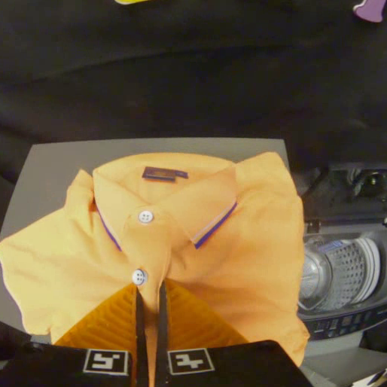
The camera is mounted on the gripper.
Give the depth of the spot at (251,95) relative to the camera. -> approx. 62 centimetres
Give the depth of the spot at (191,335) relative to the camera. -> approx. 9 centimetres
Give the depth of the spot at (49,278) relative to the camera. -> approx. 15 centimetres
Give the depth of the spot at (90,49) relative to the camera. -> approx. 42 centimetres
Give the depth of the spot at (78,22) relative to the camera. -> approx. 33 centimetres
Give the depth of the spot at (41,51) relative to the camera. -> approx. 39 centimetres
